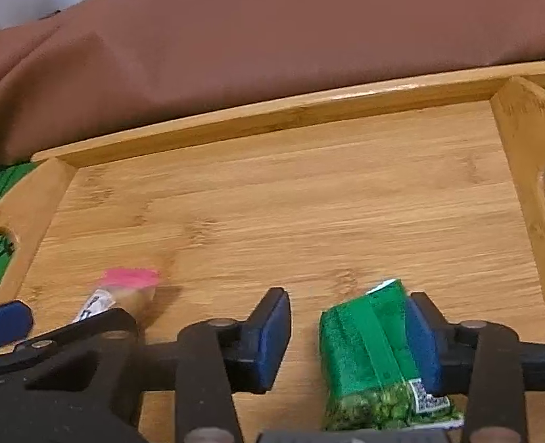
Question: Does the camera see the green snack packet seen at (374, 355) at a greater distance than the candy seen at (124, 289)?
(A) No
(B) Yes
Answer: A

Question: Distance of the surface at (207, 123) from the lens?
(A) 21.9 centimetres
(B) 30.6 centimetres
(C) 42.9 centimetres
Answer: B

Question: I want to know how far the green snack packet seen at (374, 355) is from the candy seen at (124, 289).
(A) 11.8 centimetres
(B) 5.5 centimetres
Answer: A

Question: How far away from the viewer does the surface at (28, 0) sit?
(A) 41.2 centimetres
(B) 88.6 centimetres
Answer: B

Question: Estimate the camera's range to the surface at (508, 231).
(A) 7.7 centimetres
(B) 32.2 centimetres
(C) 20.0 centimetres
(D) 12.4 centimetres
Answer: C

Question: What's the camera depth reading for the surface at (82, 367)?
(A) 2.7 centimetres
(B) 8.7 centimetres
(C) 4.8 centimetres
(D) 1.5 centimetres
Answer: B

